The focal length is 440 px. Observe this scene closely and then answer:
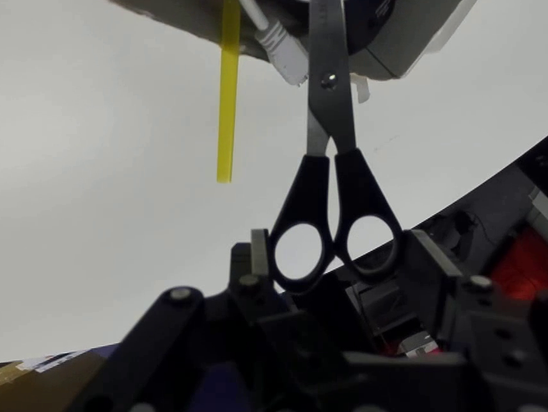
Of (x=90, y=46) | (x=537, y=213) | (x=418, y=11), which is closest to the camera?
(x=418, y=11)

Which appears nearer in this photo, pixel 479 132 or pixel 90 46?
pixel 90 46

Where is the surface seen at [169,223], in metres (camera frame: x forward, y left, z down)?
(0.433, 0.105, 0.017)

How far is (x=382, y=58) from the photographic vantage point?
0.260 m

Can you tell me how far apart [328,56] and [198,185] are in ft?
0.866

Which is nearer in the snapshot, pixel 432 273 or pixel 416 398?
pixel 416 398

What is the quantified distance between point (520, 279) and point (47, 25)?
3.650 metres

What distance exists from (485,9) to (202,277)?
0.409 m

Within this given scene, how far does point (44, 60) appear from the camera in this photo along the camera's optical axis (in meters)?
0.259

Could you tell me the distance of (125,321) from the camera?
55.3 centimetres

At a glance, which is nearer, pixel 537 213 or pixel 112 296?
pixel 112 296

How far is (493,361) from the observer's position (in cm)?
8.7

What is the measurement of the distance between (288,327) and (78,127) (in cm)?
26.5

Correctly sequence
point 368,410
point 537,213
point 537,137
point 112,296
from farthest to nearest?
point 537,213 → point 537,137 → point 112,296 → point 368,410

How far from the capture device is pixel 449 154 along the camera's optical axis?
1.868 feet

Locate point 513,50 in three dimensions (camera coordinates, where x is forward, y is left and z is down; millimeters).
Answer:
(457, -242, -158)

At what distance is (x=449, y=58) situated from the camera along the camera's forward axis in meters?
0.423

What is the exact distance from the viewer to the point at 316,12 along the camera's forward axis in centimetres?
16.6

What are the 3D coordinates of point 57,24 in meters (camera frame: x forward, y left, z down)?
(0.247, 0.125, -0.105)

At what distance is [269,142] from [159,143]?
0.105 meters

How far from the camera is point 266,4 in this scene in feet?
0.608

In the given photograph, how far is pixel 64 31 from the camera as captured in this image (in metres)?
0.251

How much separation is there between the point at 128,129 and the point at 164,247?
0.566 ft
